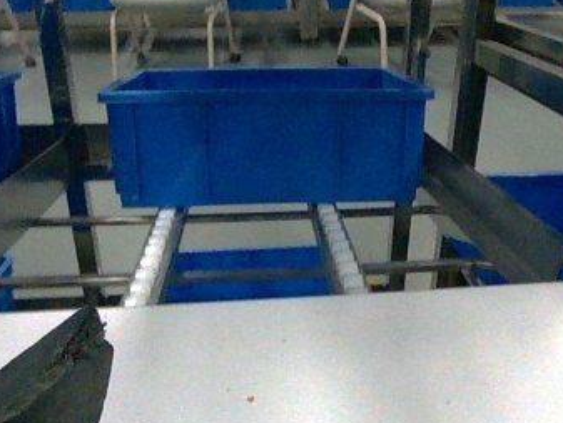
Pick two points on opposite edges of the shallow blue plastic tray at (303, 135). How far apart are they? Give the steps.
Real span ≈ 44.5 cm
Edge pixels: (110, 140), (421, 132)
Apparent span = √((421 − 110)² + (140 − 132)²) = 311 px
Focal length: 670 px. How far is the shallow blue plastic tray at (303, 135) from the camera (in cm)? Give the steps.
Distance = focal length × real span ÷ apparent span = 670 × 44.5 ÷ 311 = 95.9 cm
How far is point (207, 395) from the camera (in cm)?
46.6
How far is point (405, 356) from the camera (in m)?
0.503
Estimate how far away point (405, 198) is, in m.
1.010
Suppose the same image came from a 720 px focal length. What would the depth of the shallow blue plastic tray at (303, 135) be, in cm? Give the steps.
Distance = focal length × real span ÷ apparent span = 720 × 44.5 ÷ 311 = 103.0 cm
